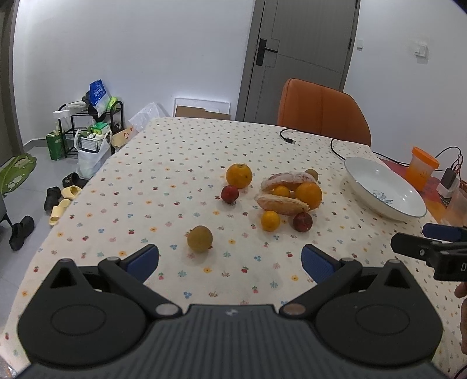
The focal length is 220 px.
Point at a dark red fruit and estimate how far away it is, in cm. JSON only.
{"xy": [302, 223], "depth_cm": 26.0}
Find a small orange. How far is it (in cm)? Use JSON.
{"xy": [239, 175], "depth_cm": 30.9}
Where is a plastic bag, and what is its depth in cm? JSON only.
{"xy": [149, 112], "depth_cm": 150.7}
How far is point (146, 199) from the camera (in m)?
0.274
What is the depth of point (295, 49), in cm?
139.8
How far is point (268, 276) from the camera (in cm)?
20.6
